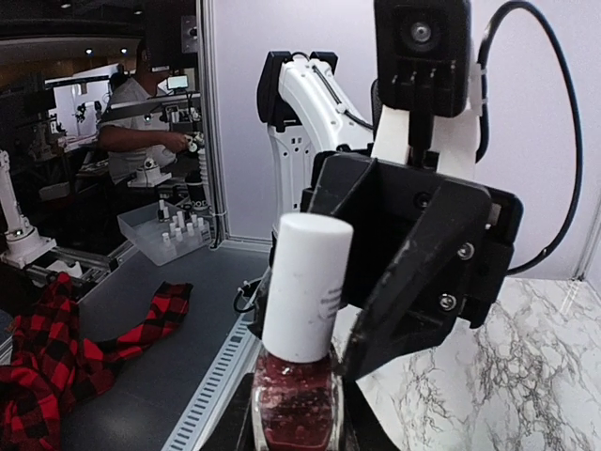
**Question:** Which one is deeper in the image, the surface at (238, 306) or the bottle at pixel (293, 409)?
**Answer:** the surface at (238, 306)

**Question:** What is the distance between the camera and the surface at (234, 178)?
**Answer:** 813 mm

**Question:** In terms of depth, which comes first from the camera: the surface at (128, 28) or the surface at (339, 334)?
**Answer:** the surface at (339, 334)

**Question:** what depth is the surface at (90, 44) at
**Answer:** 4122 mm

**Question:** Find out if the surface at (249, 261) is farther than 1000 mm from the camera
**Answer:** no

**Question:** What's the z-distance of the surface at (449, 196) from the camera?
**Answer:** 102 mm

